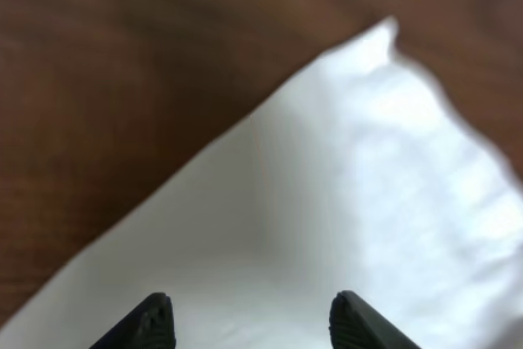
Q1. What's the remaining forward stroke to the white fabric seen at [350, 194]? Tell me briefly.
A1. 0.080 metres from the fingertips.

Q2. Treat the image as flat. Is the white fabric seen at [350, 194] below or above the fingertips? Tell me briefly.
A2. The white fabric seen at [350, 194] appears above the fingertips in the image.

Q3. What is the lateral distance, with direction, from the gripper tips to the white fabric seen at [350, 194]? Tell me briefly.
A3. Roughly 0.044 metres right for the white fabric seen at [350, 194].

